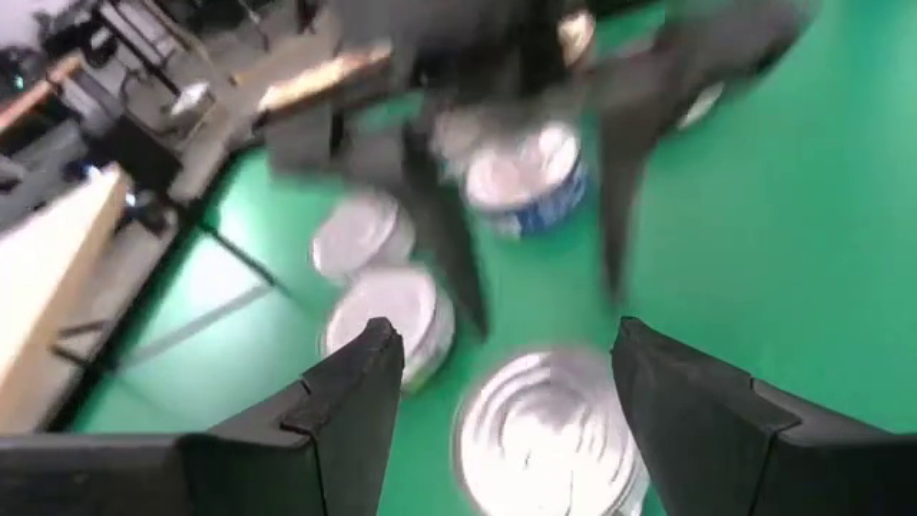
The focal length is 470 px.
Between the can at [393, 293] and the silver tin at [364, 237], my fingertips are closest to the can.
